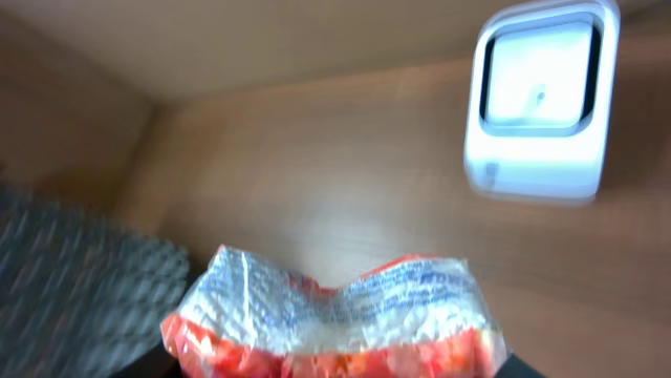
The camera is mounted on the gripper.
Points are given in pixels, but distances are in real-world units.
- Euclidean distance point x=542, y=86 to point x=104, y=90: 79.5 centimetres
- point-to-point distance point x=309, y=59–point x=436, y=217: 28.8 centimetres
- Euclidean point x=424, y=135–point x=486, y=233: 12.4 centimetres
